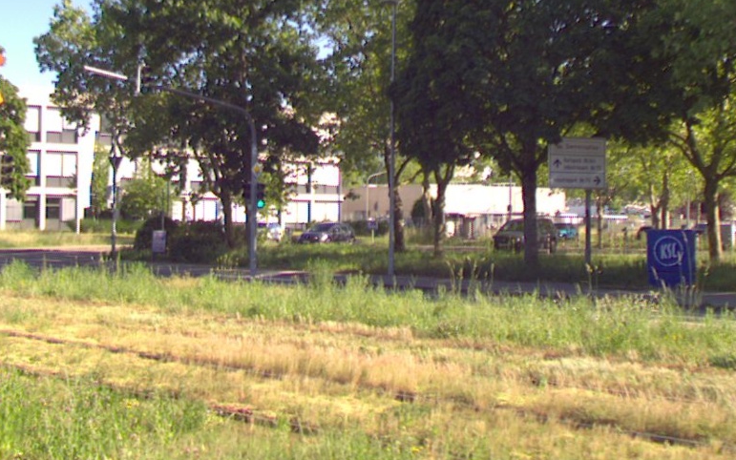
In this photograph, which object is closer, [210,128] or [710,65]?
[710,65]

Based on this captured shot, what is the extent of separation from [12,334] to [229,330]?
2488 mm

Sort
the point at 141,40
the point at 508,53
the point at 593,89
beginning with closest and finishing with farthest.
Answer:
the point at 593,89 < the point at 508,53 < the point at 141,40

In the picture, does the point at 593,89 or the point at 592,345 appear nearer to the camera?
the point at 592,345

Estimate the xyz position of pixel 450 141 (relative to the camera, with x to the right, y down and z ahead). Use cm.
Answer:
(235, -252, 2796)

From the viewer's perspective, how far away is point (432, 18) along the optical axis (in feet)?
94.8

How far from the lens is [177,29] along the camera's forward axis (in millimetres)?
37652

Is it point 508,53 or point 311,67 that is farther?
point 311,67

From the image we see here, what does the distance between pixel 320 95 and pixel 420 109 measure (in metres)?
11.4

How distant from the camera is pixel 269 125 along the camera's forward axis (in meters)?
38.3

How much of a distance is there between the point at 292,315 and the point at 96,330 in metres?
3.01

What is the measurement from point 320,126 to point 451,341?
1362 inches

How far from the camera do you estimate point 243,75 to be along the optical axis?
120ft

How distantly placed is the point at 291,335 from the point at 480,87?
16.0 metres

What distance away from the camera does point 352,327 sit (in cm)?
1235

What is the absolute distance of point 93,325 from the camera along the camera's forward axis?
11.7 meters

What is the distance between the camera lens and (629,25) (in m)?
26.8

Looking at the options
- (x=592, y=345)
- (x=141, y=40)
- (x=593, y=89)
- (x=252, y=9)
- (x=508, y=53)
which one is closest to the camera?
(x=592, y=345)

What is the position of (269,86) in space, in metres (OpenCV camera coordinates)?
(-3.58, -5.03, 34.10)

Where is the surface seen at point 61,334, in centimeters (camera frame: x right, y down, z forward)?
(-368, 122, 1117)

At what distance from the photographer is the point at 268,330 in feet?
38.3

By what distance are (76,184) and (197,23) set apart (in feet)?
126

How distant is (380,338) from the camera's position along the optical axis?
11.3 m
